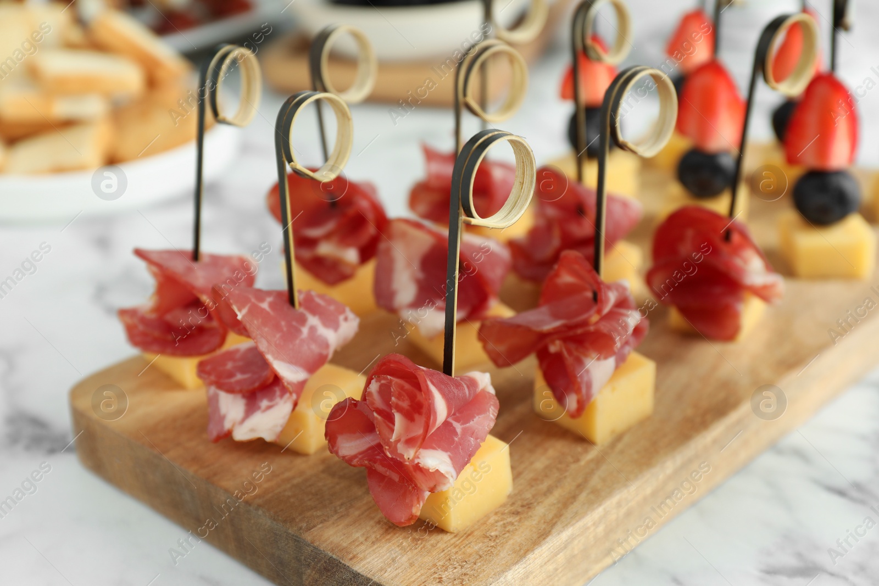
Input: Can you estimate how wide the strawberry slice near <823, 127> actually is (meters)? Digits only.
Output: 0.019
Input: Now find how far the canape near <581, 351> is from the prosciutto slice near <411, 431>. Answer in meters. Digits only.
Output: 0.054
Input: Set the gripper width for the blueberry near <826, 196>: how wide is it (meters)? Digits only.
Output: 0.019
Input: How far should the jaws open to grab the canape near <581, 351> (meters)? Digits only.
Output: 0.039
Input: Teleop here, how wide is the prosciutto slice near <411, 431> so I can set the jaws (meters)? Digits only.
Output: 0.033
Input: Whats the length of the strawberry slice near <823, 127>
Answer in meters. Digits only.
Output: 0.027
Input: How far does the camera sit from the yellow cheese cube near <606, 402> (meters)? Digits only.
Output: 0.328
